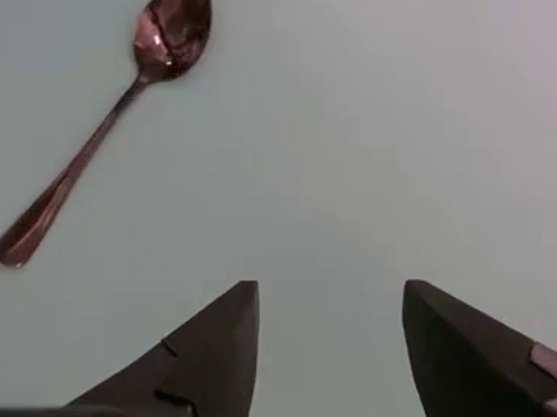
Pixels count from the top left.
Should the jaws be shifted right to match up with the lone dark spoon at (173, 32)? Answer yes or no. no
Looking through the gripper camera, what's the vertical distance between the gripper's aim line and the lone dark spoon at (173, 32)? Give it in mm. In the gripper's frame, the lone dark spoon at (173, 32) sits relative to its pointing line, up or down, at 59 mm up.
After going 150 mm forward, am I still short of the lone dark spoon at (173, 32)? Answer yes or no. yes
